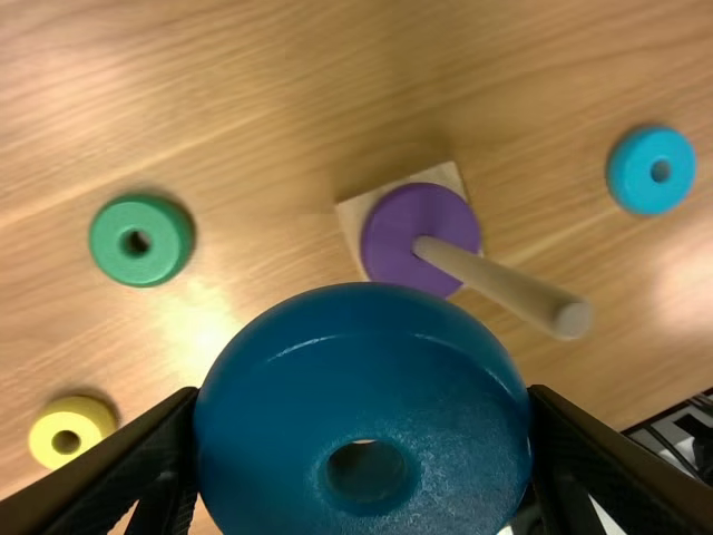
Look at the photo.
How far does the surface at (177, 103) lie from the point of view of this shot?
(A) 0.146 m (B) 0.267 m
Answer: (B)
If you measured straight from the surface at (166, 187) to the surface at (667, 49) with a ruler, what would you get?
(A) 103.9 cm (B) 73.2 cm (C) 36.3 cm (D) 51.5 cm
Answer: (C)
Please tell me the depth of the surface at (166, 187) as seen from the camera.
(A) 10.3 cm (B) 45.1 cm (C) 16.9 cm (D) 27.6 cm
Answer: (D)
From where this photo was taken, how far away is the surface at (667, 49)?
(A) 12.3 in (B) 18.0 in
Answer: (A)
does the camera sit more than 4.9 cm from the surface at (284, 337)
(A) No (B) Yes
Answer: (B)
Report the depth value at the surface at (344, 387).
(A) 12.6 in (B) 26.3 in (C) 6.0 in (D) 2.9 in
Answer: (D)
